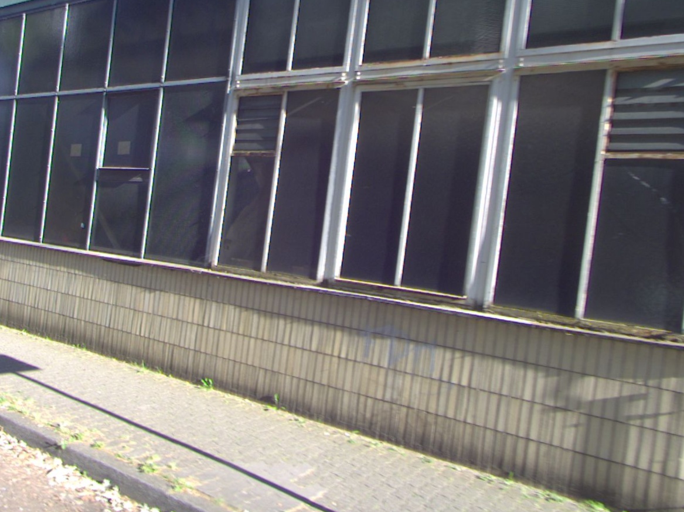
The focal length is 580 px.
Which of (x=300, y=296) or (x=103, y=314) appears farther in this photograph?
(x=103, y=314)

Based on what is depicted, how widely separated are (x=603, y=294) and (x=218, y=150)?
3785 millimetres

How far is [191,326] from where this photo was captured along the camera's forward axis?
19.0 ft

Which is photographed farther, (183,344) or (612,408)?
(183,344)

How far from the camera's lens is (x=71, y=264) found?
6.75 meters

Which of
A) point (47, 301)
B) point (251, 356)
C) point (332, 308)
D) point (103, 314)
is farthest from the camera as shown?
point (47, 301)

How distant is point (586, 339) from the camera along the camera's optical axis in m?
4.15

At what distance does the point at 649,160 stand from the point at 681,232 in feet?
1.64

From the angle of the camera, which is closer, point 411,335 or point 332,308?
point 411,335

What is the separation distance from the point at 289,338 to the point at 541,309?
7.00 ft

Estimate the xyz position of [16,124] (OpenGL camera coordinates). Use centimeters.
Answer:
(-459, 180, -773)

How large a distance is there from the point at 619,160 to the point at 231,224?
12.0ft

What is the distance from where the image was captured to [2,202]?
761 centimetres

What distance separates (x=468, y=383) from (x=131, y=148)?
14.6 ft

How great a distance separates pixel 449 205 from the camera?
426 inches

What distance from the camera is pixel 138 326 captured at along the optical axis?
614 cm

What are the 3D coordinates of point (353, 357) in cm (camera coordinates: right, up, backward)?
(9, -84, -494)

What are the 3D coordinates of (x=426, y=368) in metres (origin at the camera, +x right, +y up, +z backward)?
(0.65, -0.85, -4.62)

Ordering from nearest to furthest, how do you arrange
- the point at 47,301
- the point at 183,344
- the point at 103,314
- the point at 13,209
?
the point at 183,344, the point at 103,314, the point at 47,301, the point at 13,209

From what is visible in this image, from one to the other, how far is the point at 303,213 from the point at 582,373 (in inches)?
160

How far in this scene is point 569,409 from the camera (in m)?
4.17

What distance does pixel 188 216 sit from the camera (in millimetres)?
6061

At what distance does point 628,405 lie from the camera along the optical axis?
4028 mm
